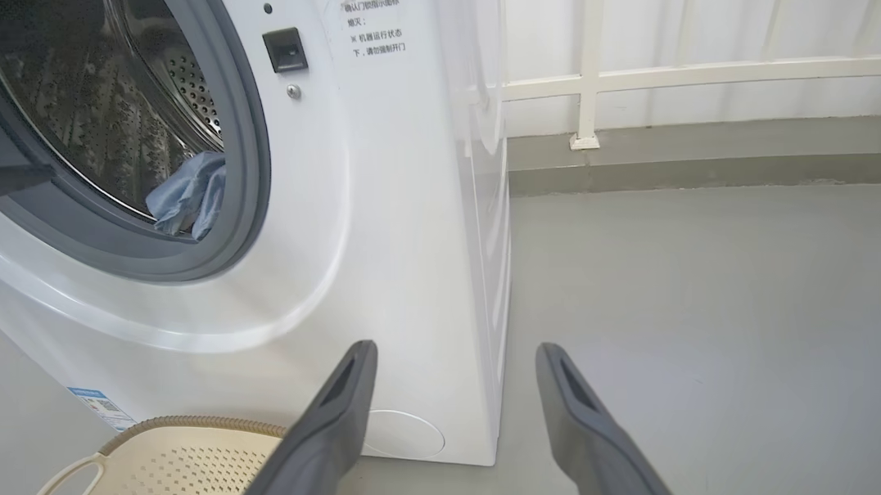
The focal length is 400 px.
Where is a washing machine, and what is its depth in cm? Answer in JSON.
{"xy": [336, 86], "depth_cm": 22.6}
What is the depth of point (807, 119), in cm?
98.0
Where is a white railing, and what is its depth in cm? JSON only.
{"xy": [657, 76], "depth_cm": 87.7}
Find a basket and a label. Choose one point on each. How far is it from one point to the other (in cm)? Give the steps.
Basket: pixel (179, 465), depth ≈ 47.1 cm
Label: pixel (368, 23), depth ≈ 19.7 cm
Gap in the image plane ≈ 44.5 cm
Depth gap = 47.1 - 19.7 = 27.4 cm
Total distance = sqrt(gap in the image plane^2 + depth gap^2) = sqrt(44.5^2 + 27.4^2) = 52.3 cm
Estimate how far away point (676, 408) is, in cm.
50.7
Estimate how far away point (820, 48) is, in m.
0.842
